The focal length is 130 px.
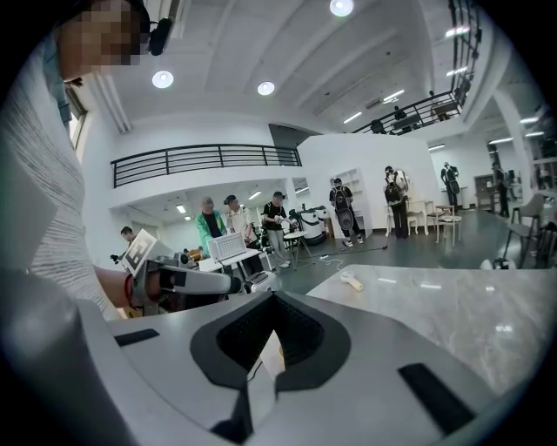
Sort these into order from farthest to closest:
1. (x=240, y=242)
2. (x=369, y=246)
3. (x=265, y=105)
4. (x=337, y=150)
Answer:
(x=265, y=105), (x=337, y=150), (x=369, y=246), (x=240, y=242)

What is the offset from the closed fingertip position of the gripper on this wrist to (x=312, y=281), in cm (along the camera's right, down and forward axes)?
(58.0, 81.1, 181.4)

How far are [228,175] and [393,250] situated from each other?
4.17m

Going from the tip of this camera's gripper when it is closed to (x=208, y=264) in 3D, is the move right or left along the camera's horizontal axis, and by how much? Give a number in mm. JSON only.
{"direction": "left", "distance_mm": 765}

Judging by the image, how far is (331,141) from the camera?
3.57m

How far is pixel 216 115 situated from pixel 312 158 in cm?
359.4

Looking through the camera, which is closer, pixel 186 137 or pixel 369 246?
pixel 369 246

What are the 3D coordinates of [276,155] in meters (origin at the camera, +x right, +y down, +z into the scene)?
(0.036, -2.574, 4.406)

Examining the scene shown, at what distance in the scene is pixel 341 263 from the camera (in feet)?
7.18

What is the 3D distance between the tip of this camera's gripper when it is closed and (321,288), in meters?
0.54

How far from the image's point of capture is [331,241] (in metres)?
3.61

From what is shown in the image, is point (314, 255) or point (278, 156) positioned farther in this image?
point (278, 156)

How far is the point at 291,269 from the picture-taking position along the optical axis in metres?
2.56

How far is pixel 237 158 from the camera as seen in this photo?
12.079 feet

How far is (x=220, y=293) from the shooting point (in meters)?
0.15

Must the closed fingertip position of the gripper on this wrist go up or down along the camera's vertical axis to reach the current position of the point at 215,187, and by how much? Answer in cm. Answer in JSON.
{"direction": "up", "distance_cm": 118.0}

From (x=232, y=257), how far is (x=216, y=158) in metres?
3.19

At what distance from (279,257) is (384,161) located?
357.5cm

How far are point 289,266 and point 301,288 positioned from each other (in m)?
0.91

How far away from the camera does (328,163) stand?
3.82 metres

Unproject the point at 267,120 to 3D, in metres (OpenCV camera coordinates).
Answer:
(-0.288, -3.970, 4.128)

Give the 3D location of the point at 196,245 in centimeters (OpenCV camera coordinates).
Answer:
(-344.2, 81.3, 518.7)

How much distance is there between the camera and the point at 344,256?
243.6cm

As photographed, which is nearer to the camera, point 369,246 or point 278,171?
point 369,246

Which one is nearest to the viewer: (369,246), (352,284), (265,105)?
(352,284)

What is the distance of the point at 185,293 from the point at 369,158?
4250mm

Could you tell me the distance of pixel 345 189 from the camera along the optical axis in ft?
8.91
